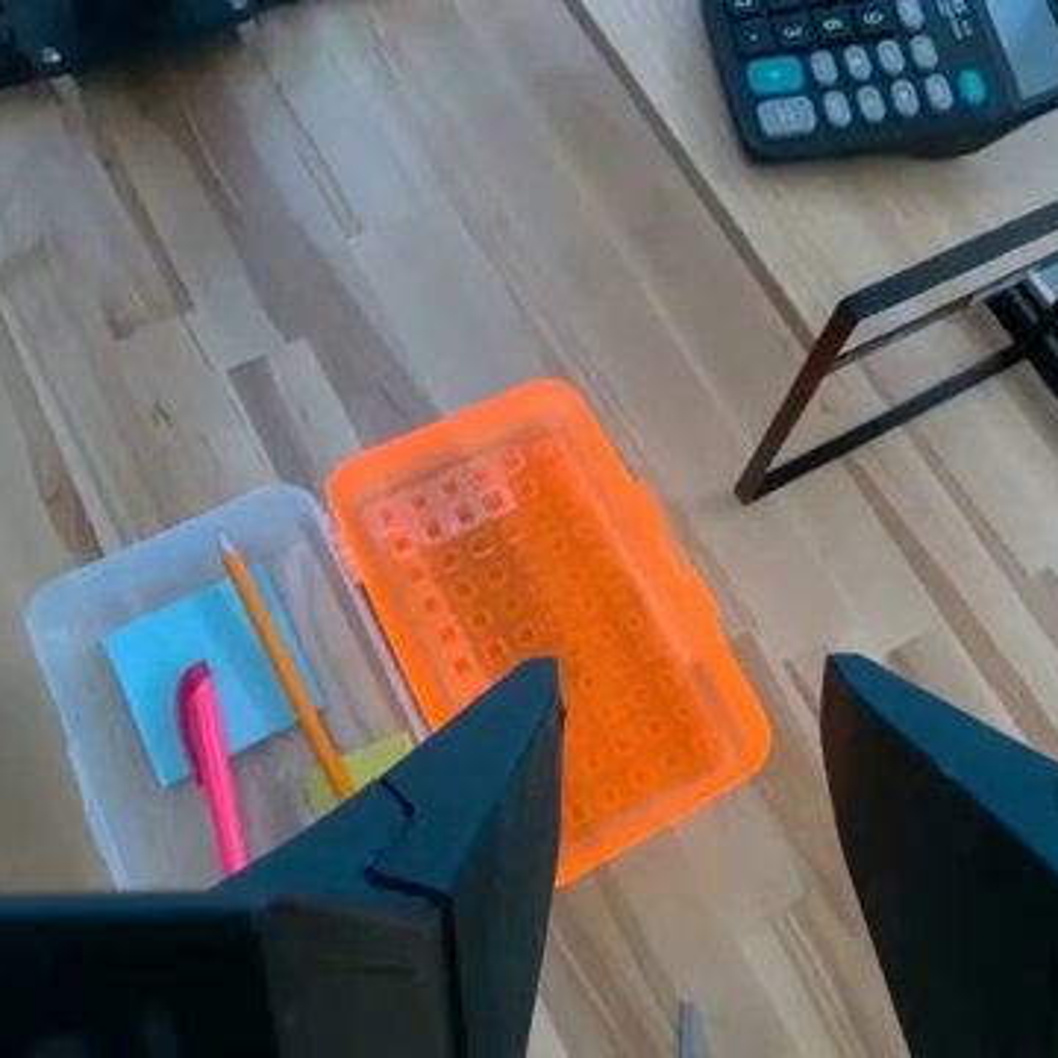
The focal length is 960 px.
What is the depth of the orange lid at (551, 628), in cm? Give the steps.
True size ≈ 22.0 cm
Endpoints: (437, 423), (662, 826)
Apparent size = √((662 − 437)² + (826 − 423)²) = 462 px
Distance from the camera = focal length × true size / apparent size = 960 × 22.0 / 462 = 45.7 cm
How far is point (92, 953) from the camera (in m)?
0.03
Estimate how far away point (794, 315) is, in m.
0.38
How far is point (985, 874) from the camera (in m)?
0.07
